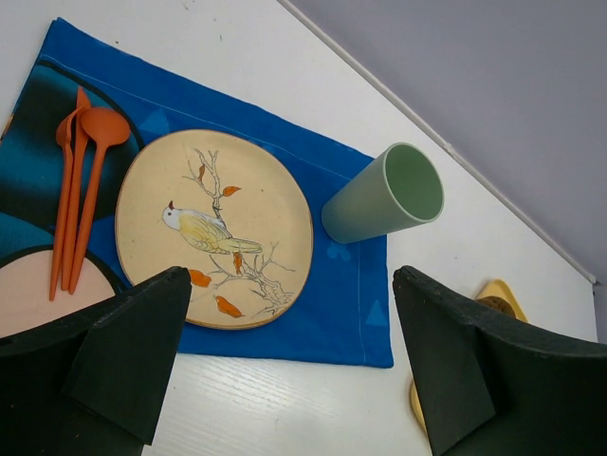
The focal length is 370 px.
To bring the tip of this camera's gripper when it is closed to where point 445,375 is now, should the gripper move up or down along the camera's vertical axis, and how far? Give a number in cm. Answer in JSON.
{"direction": "down", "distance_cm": 2.2}

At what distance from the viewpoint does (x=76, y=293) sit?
0.296 m

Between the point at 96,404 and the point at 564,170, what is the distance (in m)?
0.789

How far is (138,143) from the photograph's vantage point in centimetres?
36.1

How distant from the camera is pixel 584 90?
0.540 meters

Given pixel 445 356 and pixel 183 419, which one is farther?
pixel 183 419

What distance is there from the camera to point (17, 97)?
12.56 inches

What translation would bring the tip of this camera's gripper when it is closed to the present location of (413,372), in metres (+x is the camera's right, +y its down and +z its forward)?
(0.043, 0.032, -0.022)

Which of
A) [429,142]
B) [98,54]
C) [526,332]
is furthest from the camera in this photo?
[429,142]

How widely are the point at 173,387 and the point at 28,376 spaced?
0.283 m

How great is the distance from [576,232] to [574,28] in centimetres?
45.2

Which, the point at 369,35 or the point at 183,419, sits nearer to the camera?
the point at 183,419

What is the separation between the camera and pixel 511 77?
560 mm

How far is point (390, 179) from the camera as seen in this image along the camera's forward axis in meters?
0.424

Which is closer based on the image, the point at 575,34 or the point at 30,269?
the point at 30,269

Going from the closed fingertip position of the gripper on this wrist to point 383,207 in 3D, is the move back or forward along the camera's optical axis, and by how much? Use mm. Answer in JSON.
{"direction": "forward", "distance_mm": 216}

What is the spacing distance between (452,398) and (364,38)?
0.604 meters

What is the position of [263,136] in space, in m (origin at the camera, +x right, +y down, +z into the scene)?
(-0.052, -0.117, 0.448)

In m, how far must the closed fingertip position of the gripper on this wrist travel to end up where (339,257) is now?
0.311

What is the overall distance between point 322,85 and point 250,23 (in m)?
0.128

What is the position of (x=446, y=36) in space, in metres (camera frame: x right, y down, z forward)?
(0.206, -0.289, 0.542)

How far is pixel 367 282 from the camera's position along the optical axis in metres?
0.466

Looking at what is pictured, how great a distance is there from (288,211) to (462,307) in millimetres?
330

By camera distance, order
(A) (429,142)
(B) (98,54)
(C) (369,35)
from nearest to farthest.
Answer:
(B) (98,54) < (C) (369,35) < (A) (429,142)

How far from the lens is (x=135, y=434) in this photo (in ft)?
0.335

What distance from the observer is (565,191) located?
2.291ft

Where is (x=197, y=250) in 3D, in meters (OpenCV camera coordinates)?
(-0.104, 0.016, 0.356)
